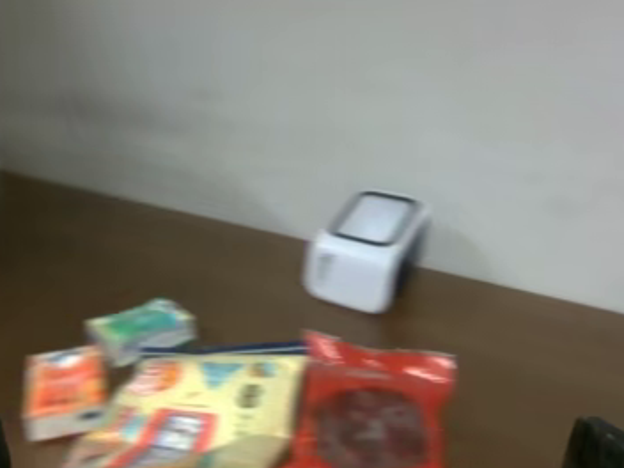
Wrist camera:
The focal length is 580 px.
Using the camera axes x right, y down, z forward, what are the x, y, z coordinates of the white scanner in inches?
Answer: [3.0, 0.8, 22.0]
